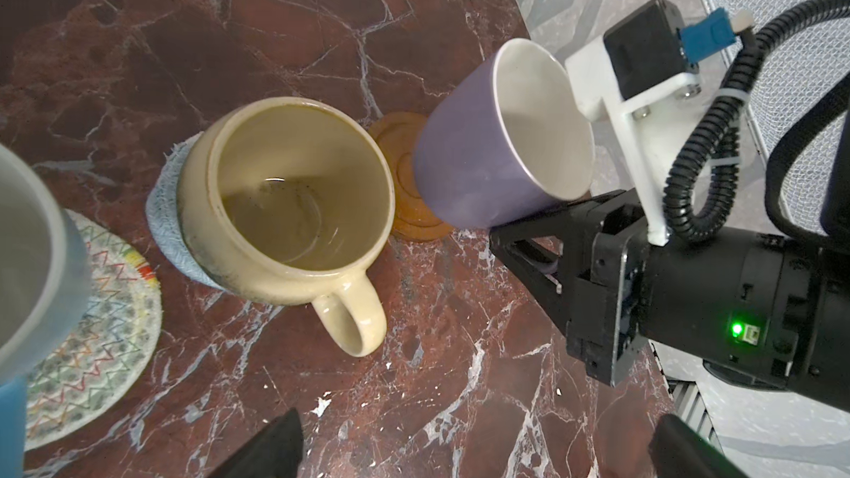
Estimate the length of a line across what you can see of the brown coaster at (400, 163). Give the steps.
Real span: about 11.0 cm
Opposite edges: (395, 112), (425, 242)
Span in the image = sqrt((425 - 395)^2 + (242 - 112)^2) = 133 px
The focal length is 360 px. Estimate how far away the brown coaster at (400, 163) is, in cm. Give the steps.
Distance = focal length * real span / span in the image = 360 * 11.0 / 133 = 29.8 cm
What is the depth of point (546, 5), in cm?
54.4
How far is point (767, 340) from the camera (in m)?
0.134
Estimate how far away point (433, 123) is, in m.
0.221
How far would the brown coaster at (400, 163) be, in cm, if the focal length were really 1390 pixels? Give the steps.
Distance = focal length * real span / span in the image = 1390 * 11.0 / 133 = 115.0 cm
